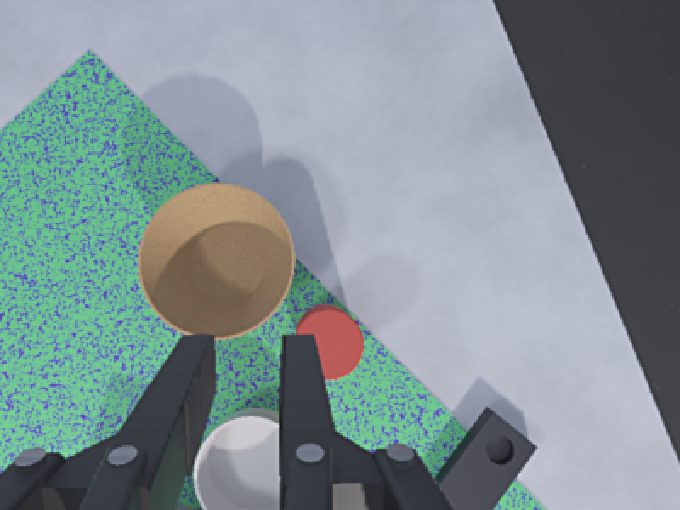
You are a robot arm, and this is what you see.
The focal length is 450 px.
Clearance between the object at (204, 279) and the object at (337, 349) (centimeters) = 1.3
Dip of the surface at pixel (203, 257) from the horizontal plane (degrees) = 0
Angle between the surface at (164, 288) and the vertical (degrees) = 25
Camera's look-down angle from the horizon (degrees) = 85
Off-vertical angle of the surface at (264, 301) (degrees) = 25
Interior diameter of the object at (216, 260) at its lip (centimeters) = 8.1
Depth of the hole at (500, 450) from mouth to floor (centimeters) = 0.6
